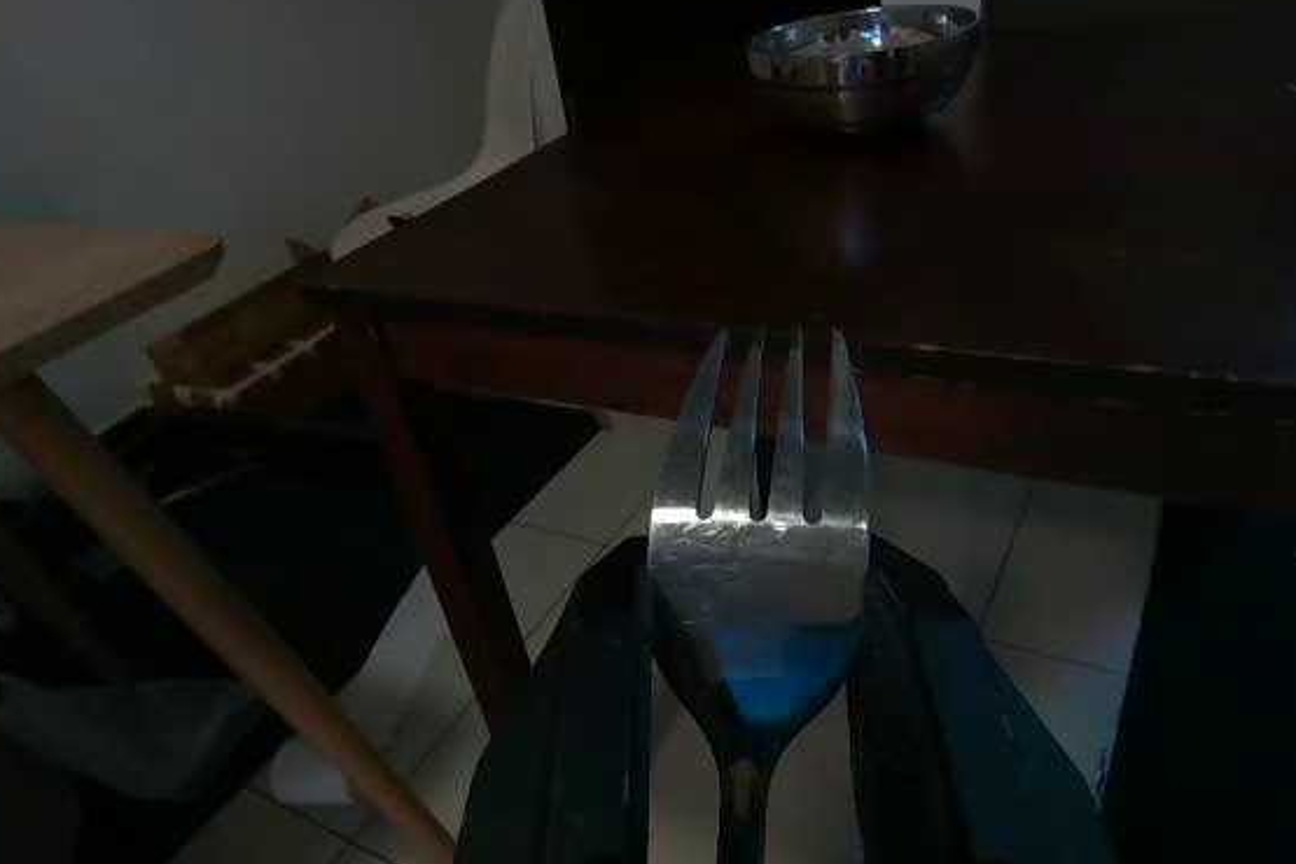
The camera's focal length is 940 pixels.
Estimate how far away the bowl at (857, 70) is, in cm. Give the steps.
Actual size: about 15.1 cm
Edge pixels: (757, 86), (974, 53)
Apparent size = sqrt((974 - 757)^2 + (86 - 53)^2) = 219 px
Depth = focal length * actual size / apparent size = 940 * 15.1 / 219 = 64.8 cm
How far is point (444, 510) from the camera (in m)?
0.719
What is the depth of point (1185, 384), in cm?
37.6
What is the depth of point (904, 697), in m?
0.080
